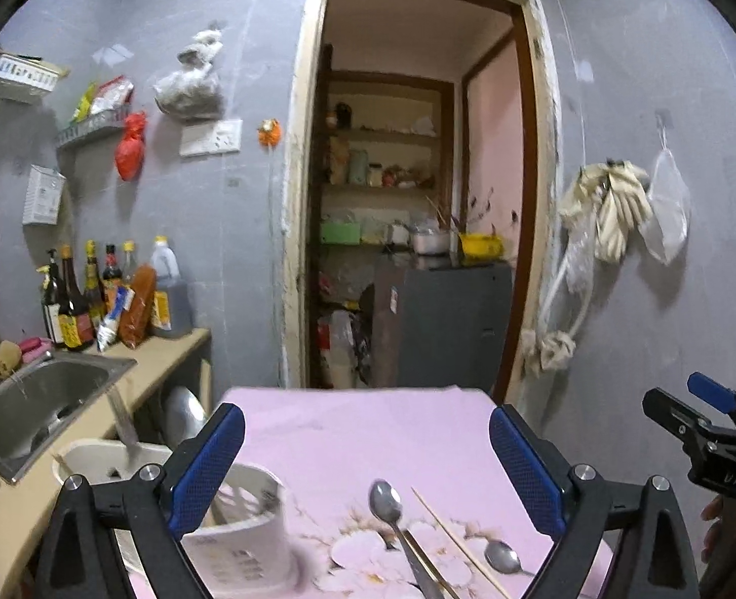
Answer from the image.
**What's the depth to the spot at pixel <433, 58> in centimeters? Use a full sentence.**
The spot at pixel <433, 58> appears at a camera distance of 166.0 centimetres.

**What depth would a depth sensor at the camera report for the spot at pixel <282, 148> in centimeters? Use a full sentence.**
From where the picture was taken, the spot at pixel <282, 148> is about 68.6 centimetres away.

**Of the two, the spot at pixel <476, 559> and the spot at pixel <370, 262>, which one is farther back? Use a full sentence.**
As for the spot at pixel <476, 559> and the spot at pixel <370, 262>, the farther away is the spot at pixel <370, 262>.

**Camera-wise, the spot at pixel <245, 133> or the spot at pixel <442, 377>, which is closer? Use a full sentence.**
Measured from the camera, the closer of the spot at pixel <245, 133> and the spot at pixel <442, 377> is the spot at pixel <245, 133>.

